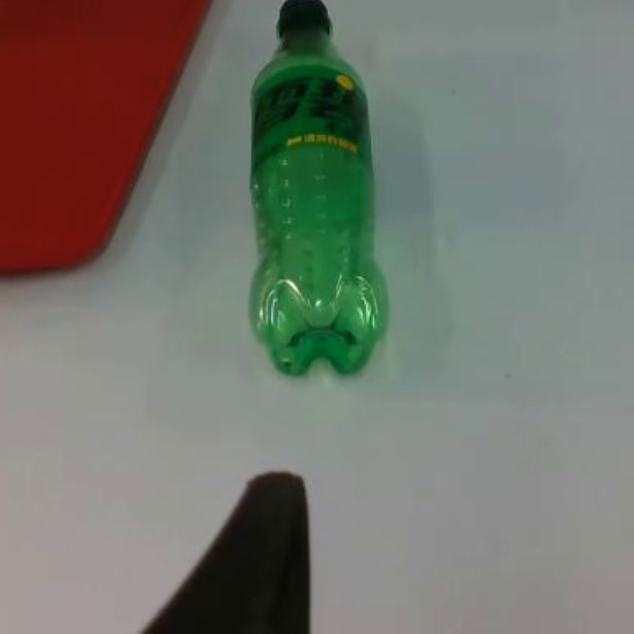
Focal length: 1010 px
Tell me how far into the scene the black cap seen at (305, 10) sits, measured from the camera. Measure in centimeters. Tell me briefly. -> The distance between the lens and the black cap seen at (305, 10) is 57.4cm.
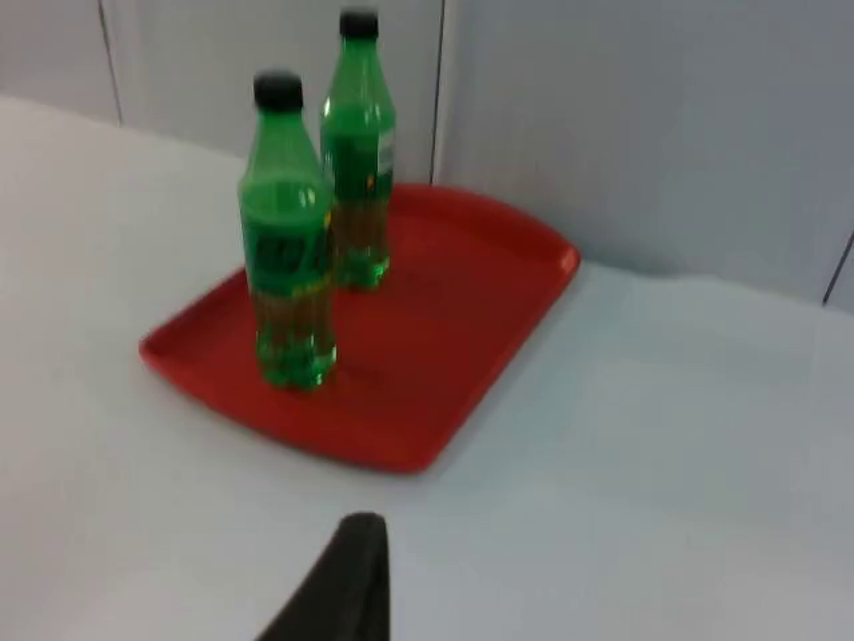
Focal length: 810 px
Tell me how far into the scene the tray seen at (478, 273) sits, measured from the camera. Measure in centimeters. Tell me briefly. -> The distance between the lens and the tray seen at (478, 273) is 76.5cm.
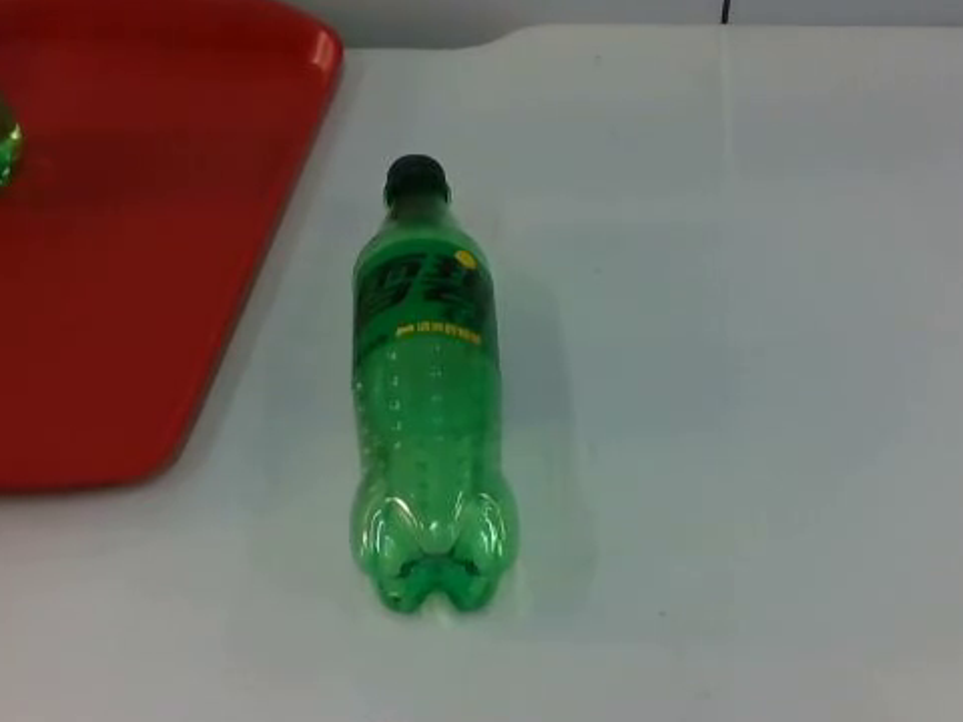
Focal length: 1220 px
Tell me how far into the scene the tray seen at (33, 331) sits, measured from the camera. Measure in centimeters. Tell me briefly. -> The distance between the lens and the tray seen at (33, 331) is 56.7cm.
